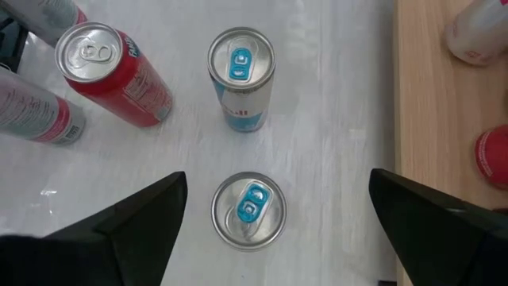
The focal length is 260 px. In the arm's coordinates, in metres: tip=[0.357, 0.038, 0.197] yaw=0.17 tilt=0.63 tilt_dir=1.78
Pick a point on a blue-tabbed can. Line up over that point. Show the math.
Blue-tabbed can: pixel (248, 208)
Where the gripper would land: (272, 198)
Error right in the picture ~ -0.016 m
Error up in the picture ~ -0.007 m
Picture right, in the arm's axes = (cos(yaw), sin(yaw)) = (cos(0.17), sin(0.17)) = (0.986, 0.169)
Picture up, in the arm's axes = (-sin(yaw), cos(yaw)) = (-0.169, 0.986)
Move = error right * picture right + error up * picture up = -0.016 * (0.986, 0.169) + (-0.007) * (-0.169, 0.986) = (-0.015, -0.010) m
Goal = tip + move = (0.357, 0.038) + (-0.015, -0.010) = (0.342, 0.028) m
Distance to move = sqrt((-0.015)**2 + (-0.010)**2) = 0.018 m
Lined up before moving (within 0.02 m)? 0.018 < 0.02, so yes
